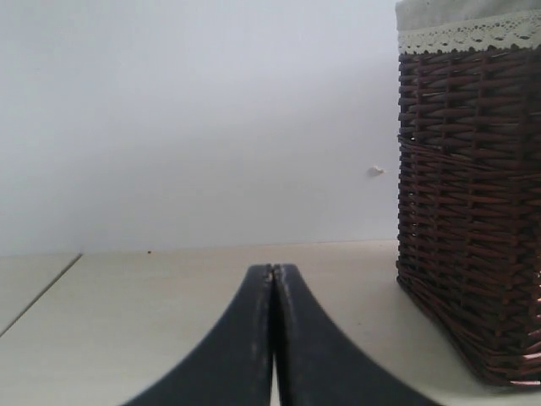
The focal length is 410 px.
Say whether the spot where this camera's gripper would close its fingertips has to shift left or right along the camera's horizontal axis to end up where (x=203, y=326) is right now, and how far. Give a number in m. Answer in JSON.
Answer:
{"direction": "left", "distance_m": 0.080}

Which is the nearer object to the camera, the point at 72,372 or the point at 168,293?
the point at 72,372

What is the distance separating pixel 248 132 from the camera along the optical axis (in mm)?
657

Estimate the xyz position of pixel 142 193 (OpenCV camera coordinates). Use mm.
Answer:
(-210, 15, 693)

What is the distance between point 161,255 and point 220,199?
13.8 cm

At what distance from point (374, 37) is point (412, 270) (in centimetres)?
33.5

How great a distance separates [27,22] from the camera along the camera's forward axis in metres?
0.617

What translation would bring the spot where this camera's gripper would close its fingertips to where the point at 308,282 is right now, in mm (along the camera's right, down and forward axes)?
(55, 107, 466)

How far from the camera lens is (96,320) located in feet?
1.746

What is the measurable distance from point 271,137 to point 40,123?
1.199ft

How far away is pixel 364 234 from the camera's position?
704 millimetres

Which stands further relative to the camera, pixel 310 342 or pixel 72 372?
pixel 72 372

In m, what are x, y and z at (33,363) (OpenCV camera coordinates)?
(-0.258, 0.196, 0.460)

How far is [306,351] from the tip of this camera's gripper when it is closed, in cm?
4.6

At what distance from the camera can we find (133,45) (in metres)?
0.623

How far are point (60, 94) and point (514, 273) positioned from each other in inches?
25.21

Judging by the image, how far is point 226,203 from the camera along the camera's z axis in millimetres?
694

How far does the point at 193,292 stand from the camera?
1.906 feet

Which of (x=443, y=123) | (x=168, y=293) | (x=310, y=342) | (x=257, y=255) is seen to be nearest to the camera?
(x=310, y=342)

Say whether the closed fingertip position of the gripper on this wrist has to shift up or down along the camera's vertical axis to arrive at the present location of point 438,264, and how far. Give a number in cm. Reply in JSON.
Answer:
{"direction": "down", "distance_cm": 5.4}

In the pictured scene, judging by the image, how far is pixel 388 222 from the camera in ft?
2.287

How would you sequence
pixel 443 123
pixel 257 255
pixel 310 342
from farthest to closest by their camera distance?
pixel 257 255 → pixel 443 123 → pixel 310 342

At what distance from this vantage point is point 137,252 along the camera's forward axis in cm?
72.1

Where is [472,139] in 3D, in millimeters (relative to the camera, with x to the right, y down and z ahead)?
(177, -39, 365)

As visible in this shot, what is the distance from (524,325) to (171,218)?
0.521 metres

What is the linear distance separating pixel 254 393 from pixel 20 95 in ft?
2.367

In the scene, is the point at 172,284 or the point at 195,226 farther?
the point at 195,226
